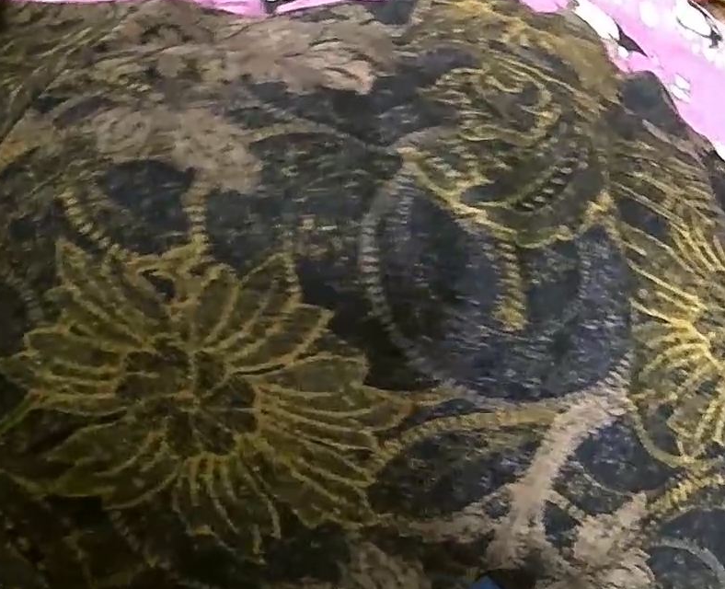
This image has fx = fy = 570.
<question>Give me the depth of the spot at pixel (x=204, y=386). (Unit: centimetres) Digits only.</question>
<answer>14.3</answer>
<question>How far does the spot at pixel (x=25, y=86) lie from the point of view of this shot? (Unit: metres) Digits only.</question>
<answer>0.142</answer>
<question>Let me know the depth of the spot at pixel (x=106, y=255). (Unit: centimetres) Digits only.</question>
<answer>13.4</answer>
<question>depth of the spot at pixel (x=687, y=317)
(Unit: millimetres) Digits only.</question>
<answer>147</answer>
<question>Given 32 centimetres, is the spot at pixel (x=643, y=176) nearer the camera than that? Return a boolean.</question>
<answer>true</answer>
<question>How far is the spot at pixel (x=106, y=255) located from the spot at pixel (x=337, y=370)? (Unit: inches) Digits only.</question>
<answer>2.6</answer>
